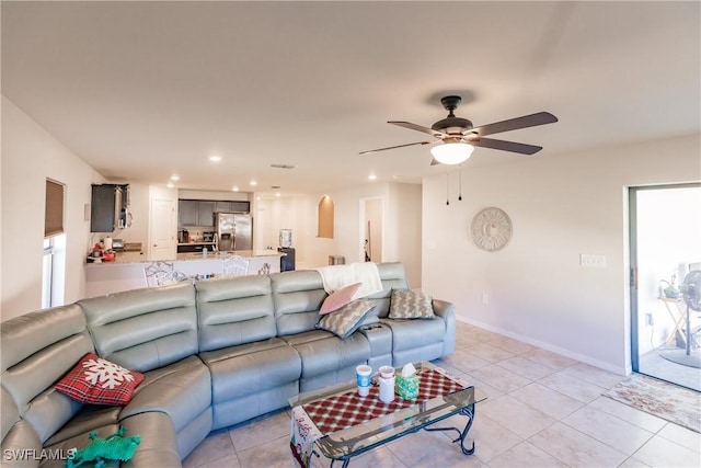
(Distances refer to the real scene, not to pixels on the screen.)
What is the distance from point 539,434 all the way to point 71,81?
3874 mm

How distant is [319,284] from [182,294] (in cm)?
131

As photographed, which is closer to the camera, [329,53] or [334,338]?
[329,53]

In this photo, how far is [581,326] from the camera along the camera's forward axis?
3.73 meters

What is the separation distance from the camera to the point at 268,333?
9.70 ft

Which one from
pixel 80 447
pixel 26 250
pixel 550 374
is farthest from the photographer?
pixel 550 374

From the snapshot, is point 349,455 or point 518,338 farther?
point 518,338

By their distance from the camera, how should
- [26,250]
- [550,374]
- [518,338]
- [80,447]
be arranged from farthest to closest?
[518,338] → [550,374] → [26,250] → [80,447]

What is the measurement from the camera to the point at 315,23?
1.38m

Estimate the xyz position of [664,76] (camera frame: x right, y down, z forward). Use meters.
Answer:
(1.78, -0.89, 1.86)

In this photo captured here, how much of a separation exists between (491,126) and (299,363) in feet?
7.12

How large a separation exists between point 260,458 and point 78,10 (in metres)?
2.54

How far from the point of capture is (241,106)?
2367 mm

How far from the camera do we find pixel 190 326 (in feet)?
8.68

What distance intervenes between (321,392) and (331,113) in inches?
78.9

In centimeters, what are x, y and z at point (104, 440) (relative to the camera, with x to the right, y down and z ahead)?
(-112, 94, 150)

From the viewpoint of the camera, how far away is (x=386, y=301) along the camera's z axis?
383cm

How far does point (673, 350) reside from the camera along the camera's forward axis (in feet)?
11.4

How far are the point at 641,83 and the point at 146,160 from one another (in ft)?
16.7

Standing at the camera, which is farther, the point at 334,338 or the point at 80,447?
the point at 334,338

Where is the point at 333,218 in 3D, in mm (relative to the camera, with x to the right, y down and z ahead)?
(-440, -398, 8523)

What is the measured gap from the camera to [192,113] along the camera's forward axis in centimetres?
250

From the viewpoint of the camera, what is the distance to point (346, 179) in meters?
6.24
